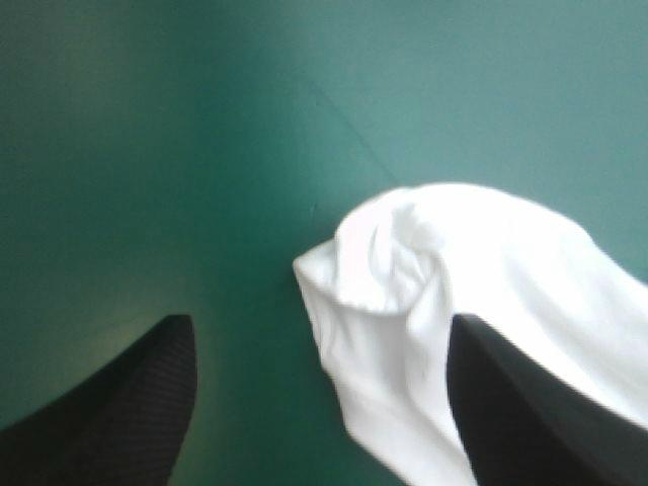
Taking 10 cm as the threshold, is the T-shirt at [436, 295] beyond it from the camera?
Yep.
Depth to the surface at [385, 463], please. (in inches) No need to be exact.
It's roughly 8 in from the lens.
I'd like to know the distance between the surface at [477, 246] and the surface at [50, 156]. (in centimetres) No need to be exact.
~19 cm
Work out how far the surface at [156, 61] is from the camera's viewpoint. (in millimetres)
It's 226 mm away.
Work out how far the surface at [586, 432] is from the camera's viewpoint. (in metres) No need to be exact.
Roughly 0.07 m from the viewpoint.
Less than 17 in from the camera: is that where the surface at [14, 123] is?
Yep.
